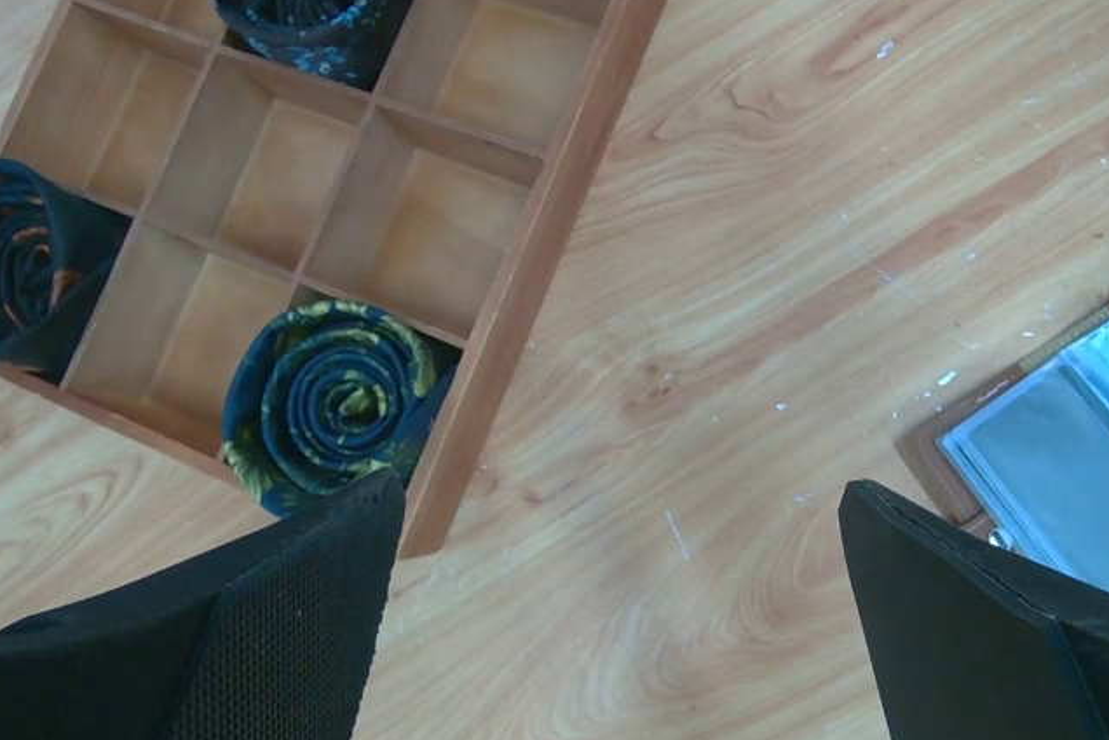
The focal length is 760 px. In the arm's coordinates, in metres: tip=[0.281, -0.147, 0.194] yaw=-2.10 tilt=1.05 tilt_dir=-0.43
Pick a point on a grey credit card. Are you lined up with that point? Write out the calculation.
Grey credit card: at (1071, 486)
Going straight down, the gripper lands at: (693, 506)
Gap right in the image ≈ 0.149 m
Gap up in the image ≈ 0.009 m
Image right, in the arm's axes = (cos(yaw), sin(yaw)) = (cos(-2.10), sin(-2.10)) = (-0.505, -0.863)
Image up, in the arm's axes = (-sin(yaw), cos(yaw)) = (0.863, -0.505)
Move = gap right × image right + gap up × image up = 0.149 × (-0.505, -0.863) + 0.009 × (0.863, -0.505) = (-0.067, -0.133) m
Goal = tip + move = (0.281, -0.147) + (-0.067, -0.133) = (0.214, -0.280) m
Length of the move = √((-0.067)² + (-0.133)²) = 0.149 m
Lined up (within 0.02 m)? 0.149 ≥ 0.02, so no
